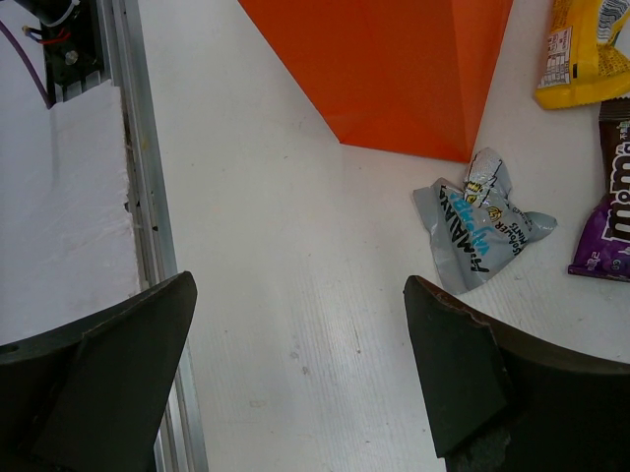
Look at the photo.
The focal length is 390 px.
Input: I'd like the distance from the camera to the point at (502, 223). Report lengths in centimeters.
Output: Estimated at 27.2 cm.
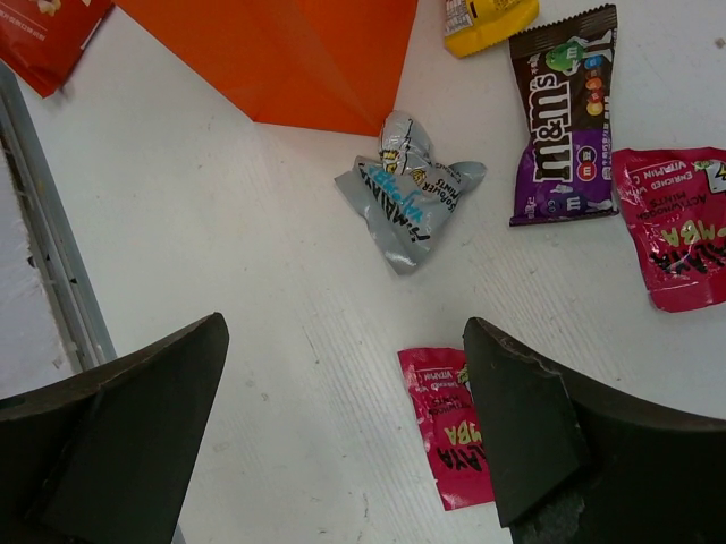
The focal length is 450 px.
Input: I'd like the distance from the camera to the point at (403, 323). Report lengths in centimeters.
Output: Estimated at 30.4 cm.
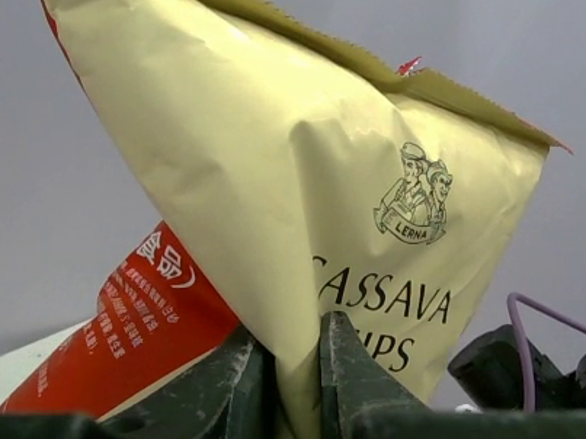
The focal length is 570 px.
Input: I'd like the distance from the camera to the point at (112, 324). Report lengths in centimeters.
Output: Estimated at 14.6 cm.
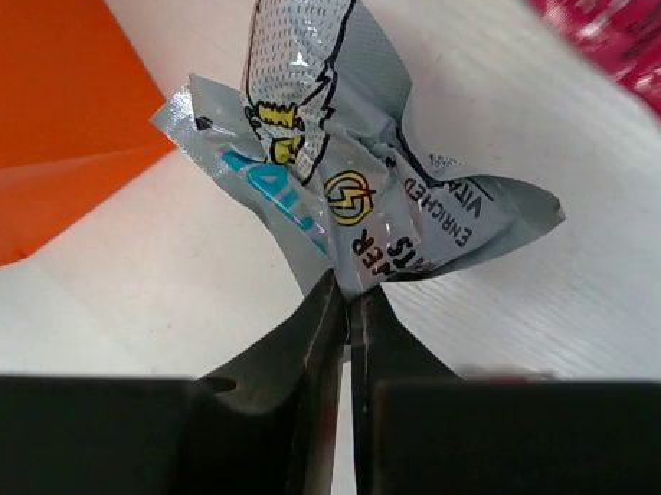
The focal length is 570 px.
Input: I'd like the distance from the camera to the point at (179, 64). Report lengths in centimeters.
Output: Estimated at 22.7 cm.
